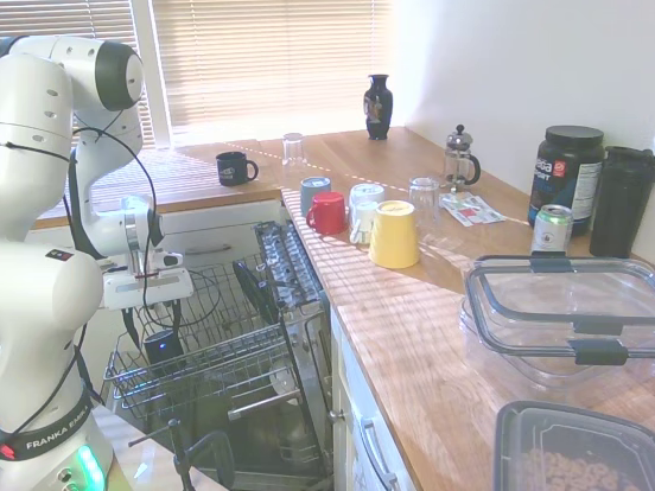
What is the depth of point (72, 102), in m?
0.681
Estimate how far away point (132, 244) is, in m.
0.966
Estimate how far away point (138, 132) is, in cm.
84.4
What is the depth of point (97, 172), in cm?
85.3
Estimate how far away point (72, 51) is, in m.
0.652
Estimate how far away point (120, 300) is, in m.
1.061
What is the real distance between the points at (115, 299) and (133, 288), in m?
0.045
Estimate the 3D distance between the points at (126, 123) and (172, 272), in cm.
40.4
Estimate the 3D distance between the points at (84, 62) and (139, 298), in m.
0.596
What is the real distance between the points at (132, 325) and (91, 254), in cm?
21.9
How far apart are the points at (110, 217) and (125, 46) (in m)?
0.409
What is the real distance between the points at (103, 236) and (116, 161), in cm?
18.8
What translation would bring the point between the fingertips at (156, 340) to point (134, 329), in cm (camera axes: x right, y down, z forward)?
-4.3, -3.4, -2.1
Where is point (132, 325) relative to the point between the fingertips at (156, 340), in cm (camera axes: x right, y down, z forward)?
-4.8, -4.2, -2.3
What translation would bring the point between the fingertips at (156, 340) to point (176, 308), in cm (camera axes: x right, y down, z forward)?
4.7, -7.6, 0.2
